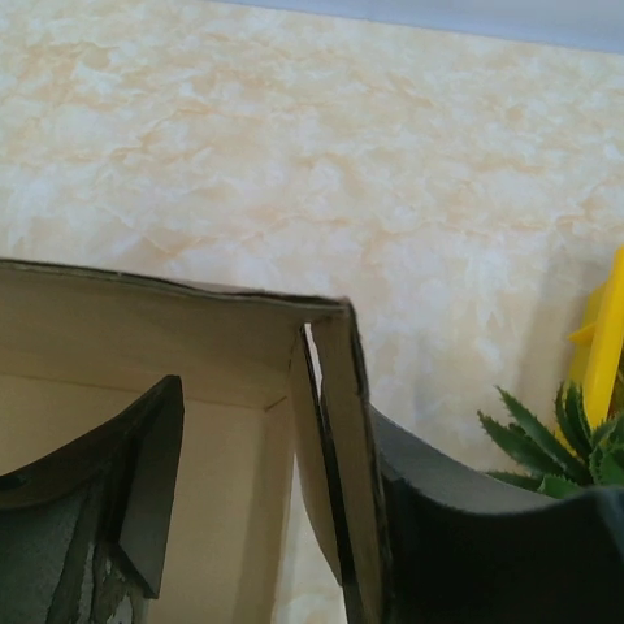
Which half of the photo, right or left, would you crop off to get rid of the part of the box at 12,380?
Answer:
left
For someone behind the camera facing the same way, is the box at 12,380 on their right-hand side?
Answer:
no
